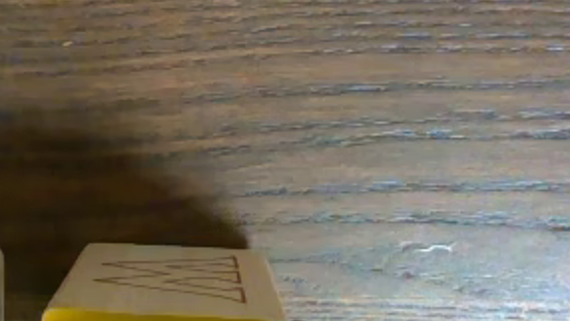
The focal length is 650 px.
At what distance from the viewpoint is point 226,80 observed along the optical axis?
10.5cm

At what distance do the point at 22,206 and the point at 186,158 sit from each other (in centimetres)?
2.8

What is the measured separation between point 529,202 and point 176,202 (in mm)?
60

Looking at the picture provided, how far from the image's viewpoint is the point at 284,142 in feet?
0.358

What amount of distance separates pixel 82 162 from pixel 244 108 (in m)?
0.028

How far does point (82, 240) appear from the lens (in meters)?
0.105

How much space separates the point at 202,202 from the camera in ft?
0.355

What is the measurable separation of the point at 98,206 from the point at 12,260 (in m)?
0.017

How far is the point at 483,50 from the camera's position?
113mm

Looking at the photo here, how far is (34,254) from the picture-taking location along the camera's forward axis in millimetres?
104

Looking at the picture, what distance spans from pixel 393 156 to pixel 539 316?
0.040 metres

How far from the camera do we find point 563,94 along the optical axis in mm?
118

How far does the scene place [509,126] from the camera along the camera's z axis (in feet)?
0.383

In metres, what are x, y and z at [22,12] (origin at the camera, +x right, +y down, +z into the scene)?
(-0.041, -0.023, 0.095)

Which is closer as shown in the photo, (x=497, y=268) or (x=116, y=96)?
(x=116, y=96)

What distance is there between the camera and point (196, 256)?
0.105 meters

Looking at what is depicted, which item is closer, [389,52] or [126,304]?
[126,304]

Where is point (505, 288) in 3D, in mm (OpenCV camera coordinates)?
(37, 22, 123)

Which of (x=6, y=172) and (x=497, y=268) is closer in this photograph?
(x=6, y=172)

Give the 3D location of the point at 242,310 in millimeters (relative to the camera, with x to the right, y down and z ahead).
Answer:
(-6, 19, 86)

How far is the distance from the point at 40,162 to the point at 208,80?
1.20 inches
